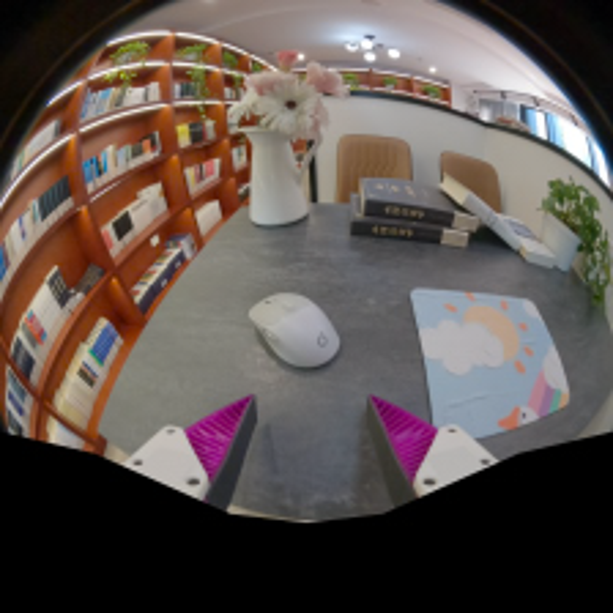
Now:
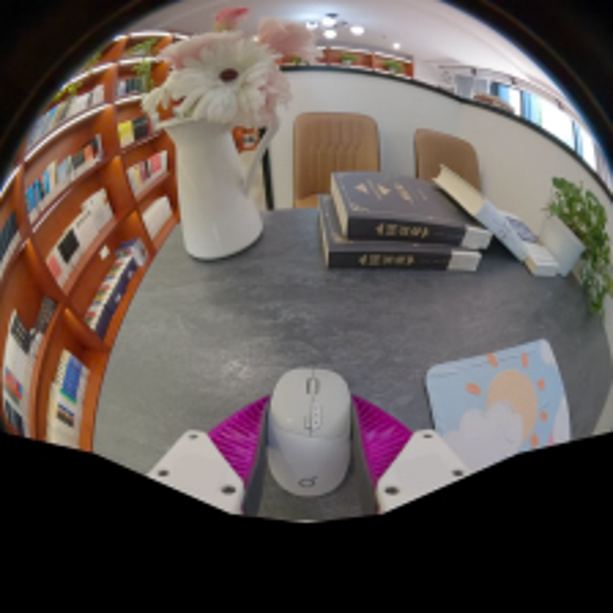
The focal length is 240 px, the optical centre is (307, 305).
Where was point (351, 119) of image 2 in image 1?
[387, 141]
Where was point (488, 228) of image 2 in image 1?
[475, 215]
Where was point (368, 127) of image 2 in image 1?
[401, 149]
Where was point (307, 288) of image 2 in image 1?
[335, 243]
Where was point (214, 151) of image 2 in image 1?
[279, 152]
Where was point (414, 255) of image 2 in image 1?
[412, 229]
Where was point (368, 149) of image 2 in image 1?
[401, 169]
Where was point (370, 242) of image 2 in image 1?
[381, 218]
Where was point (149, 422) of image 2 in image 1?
[208, 305]
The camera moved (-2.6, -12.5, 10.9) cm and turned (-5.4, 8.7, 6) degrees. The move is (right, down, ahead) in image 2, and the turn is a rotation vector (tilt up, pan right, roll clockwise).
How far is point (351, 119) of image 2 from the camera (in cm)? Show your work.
In image 1: (387, 141)
Lens distortion: too large to triangulate
Depth ≈ 83.8 cm
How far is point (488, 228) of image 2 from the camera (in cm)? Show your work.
In image 1: (475, 215)
Lens distortion: too large to triangulate
Depth ≈ 27.5 cm
